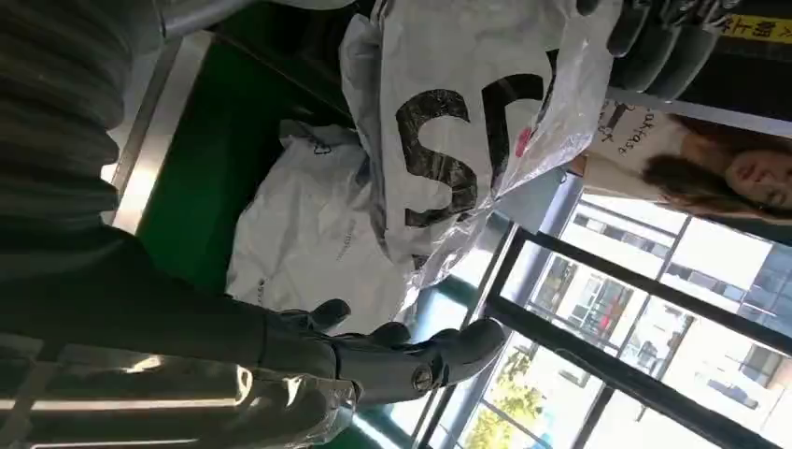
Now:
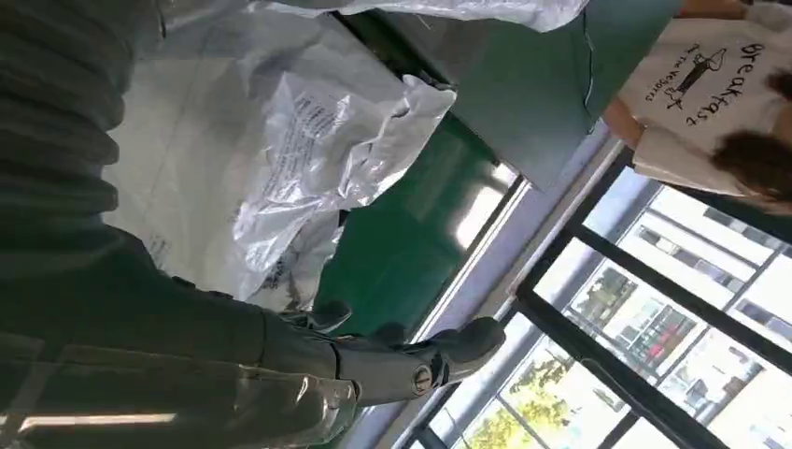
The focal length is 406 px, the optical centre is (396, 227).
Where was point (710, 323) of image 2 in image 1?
[646, 290]
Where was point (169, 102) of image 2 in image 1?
[358, 262]
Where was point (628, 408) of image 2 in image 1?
[599, 384]
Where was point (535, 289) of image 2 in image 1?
[501, 293]
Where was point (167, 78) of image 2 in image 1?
[360, 248]
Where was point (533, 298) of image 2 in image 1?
[501, 302]
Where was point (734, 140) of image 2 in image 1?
[656, 162]
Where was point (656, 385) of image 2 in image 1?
[618, 356]
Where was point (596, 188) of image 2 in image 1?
hidden
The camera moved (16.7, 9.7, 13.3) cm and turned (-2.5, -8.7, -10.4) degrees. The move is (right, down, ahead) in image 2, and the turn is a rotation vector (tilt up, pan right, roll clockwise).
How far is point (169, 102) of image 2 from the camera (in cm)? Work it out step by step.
Same point in image 1: (358, 262)
Lens distortion: small
Corrected for the turn = (358, 262) rotated by (2.5, 8.7, 10.4) degrees = (415, 242)
Shift in x = 415 − 169 = 246 px
Pixels from centre = 415 − 396 = 19 px
Depth = (focal length × move right − pixels from centre × move ahead) ÷ shift = (406 × 16.7 − 19 × 13.3) ÷ 246 = (6780.2 − 252.7) ÷ 246 = 6527.5 ÷ 246 = 26.5 cm
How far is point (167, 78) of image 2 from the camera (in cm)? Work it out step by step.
Same point in image 1: (360, 248)
Lens distortion: small
Corrected for the turn = (360, 248) rotated by (2.5, 8.7, 10.4) degrees = (420, 229)
Shift in x = 420 − 167 = 253 px
Pixels from centre = 420 − 396 = 24 px
Depth = (focal length × move right − pixels from centre × move ahead) ÷ shift = (406 × 16.7 − 24 × 13.3) ÷ 253 = (6780.2 − 319.2) ÷ 253 = 6461 ÷ 253 = 25.5 cm
